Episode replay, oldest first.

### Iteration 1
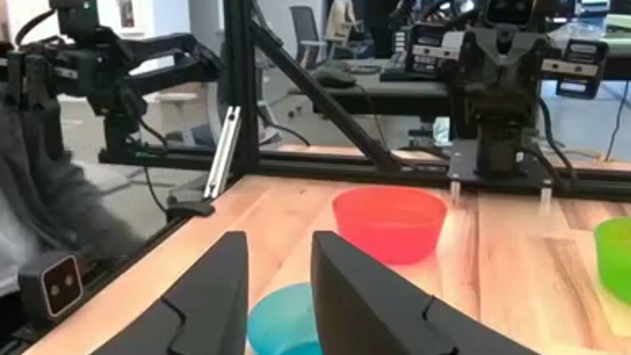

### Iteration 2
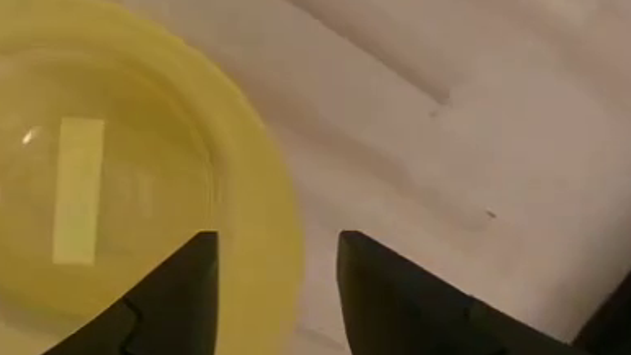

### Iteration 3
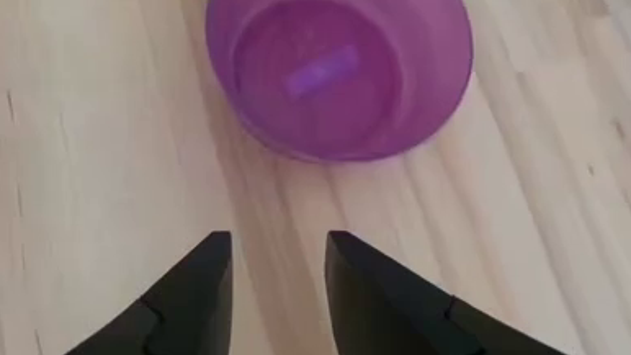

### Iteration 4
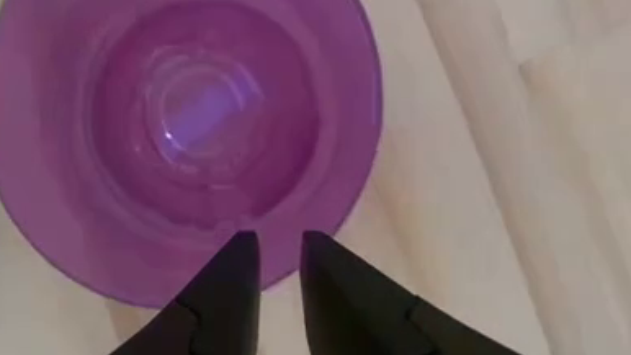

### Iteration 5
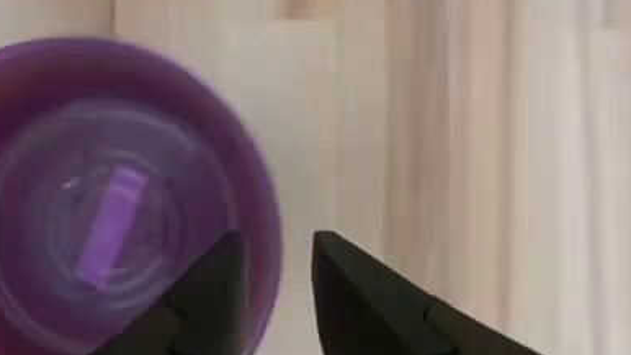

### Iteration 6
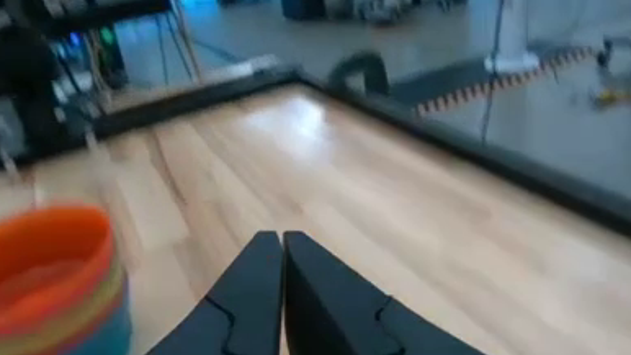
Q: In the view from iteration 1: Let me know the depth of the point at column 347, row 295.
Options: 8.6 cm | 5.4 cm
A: 8.6 cm
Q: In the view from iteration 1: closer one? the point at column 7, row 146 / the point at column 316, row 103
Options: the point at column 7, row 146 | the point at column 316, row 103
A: the point at column 7, row 146
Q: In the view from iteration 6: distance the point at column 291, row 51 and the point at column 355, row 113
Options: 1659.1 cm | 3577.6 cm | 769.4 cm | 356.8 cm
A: 356.8 cm
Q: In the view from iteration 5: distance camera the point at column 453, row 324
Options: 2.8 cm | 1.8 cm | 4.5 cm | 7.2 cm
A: 7.2 cm
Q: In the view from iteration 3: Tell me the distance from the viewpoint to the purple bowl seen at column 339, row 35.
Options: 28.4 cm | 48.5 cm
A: 28.4 cm
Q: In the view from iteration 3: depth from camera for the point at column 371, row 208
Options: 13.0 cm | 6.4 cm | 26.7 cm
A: 26.7 cm
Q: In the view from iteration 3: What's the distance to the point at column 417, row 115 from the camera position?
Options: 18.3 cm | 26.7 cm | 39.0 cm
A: 26.7 cm
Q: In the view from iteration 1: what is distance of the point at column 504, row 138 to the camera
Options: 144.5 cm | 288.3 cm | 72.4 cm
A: 72.4 cm
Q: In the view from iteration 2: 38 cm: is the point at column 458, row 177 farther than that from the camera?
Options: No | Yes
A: No
